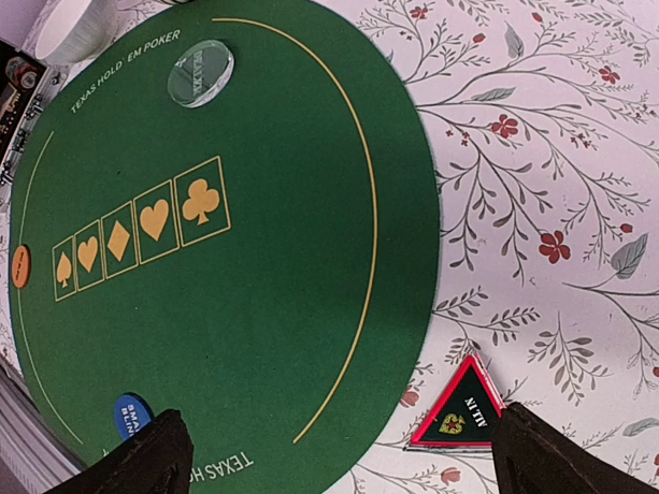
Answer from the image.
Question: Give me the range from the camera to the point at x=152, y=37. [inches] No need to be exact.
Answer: 12

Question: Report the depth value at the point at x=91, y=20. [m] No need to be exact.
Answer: 0.27

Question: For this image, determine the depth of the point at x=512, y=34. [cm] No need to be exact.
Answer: 19

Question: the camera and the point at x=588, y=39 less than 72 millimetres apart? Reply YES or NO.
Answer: NO

